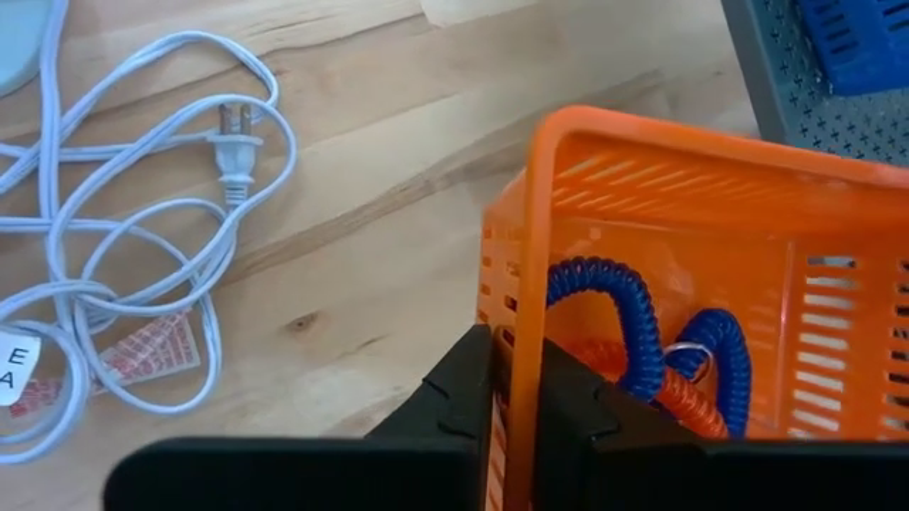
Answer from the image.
1. Looking through the gripper camera, what's the vertical distance between the gripper's aim line and the blue basket at pixel x=857, y=27? Give it in m.
Up: 0.084 metres
2. The blue basket at pixel x=857, y=27 sideways from the fingers: how far? Give it in m.
Right: 0.171 metres
3. Tell me the along-axis distance from the gripper's tips to the blue basket at pixel x=857, y=27. Give it in m.
0.136 metres
